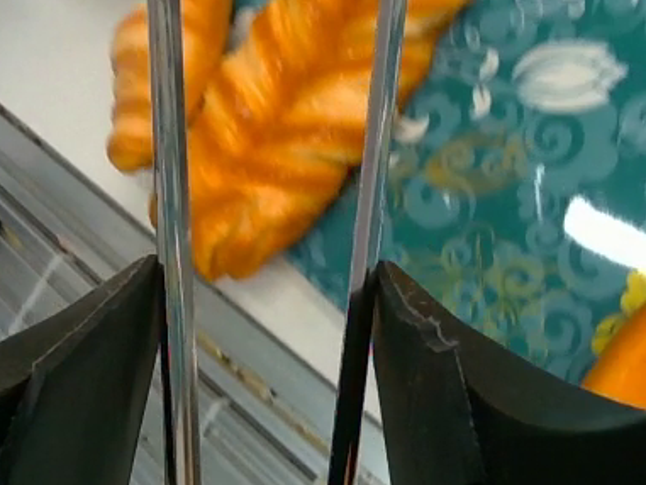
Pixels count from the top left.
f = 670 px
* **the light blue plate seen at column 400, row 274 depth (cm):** Not in the image.
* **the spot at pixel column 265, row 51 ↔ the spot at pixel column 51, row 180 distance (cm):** 19.9
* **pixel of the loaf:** column 309, row 109
